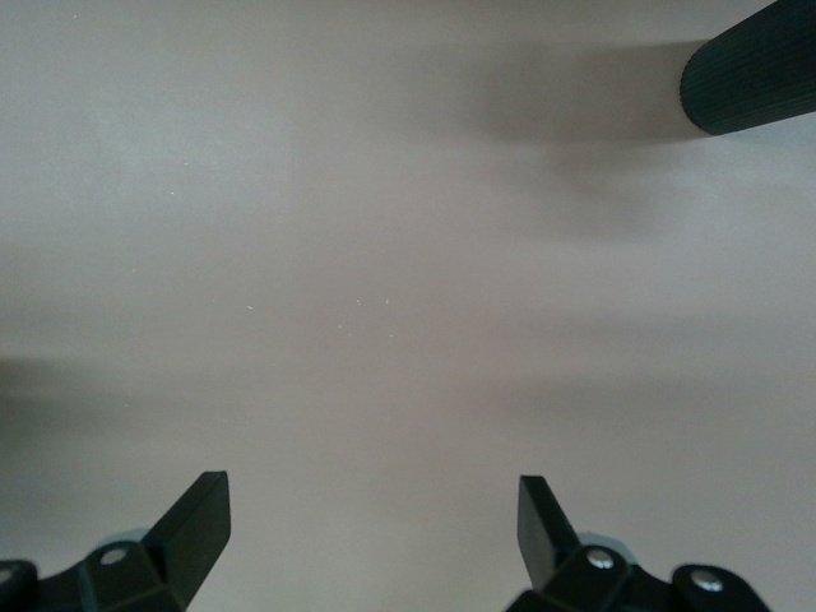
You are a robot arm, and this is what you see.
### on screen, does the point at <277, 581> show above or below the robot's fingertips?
below

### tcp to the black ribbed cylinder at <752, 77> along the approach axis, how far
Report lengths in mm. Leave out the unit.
252

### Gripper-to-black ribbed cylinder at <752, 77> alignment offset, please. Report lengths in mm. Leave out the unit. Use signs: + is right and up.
(+287, +217)

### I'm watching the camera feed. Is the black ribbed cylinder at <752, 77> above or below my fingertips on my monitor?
above

